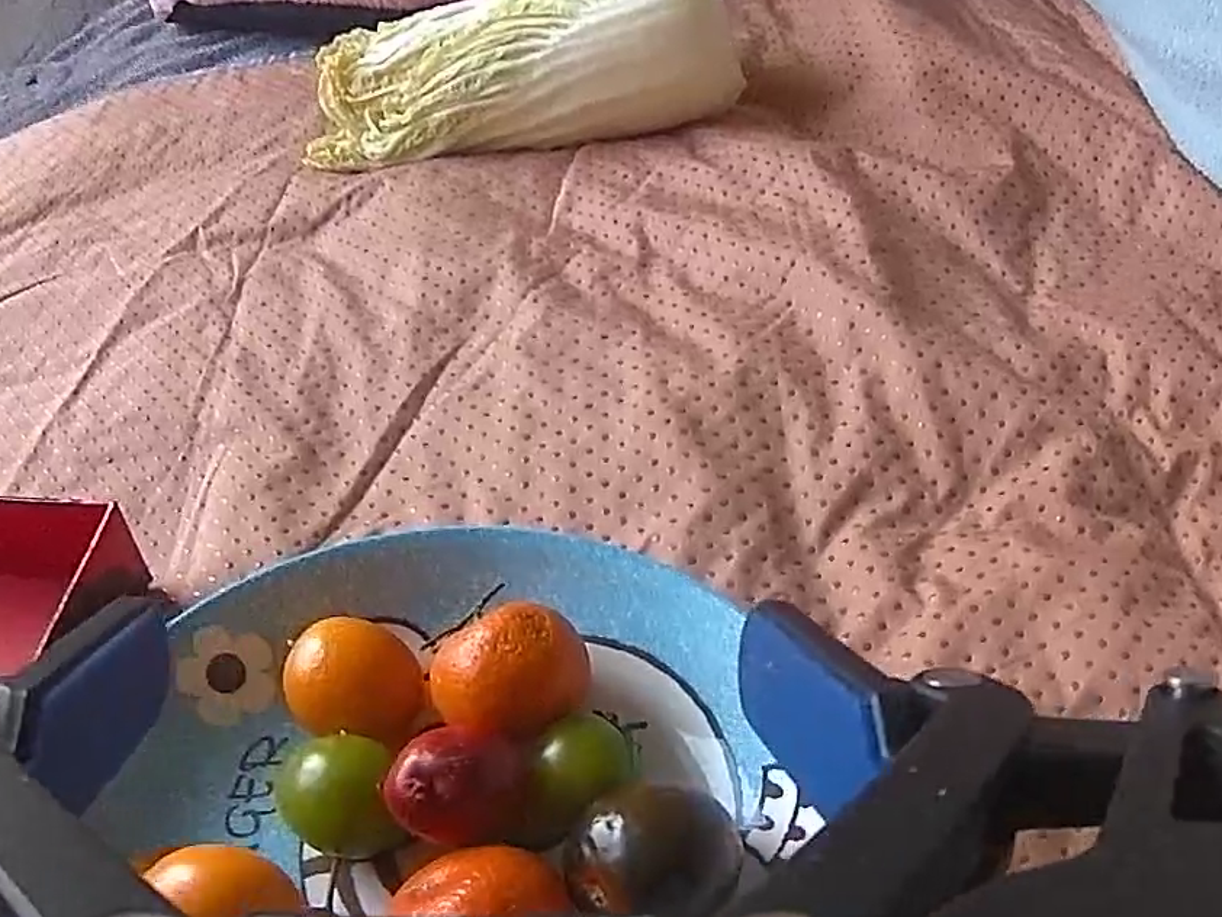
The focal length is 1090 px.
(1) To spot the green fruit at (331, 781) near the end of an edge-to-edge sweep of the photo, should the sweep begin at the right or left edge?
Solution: Right.
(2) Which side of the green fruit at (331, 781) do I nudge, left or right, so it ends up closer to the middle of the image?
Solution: Left.
